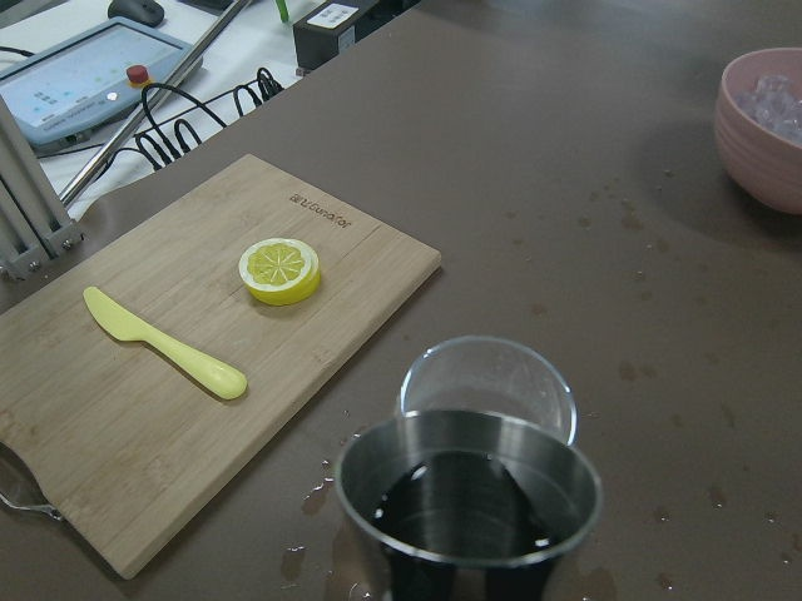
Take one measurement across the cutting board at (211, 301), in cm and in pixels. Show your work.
Actual size ~ 32.4 cm
Opposite edges: (35, 479), (321, 191)
Size in pixels = sqrt((321 - 35)**2 + (479 - 191)**2) = 406 px
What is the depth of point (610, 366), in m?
0.448
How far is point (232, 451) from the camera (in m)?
0.384
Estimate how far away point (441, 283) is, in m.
0.502
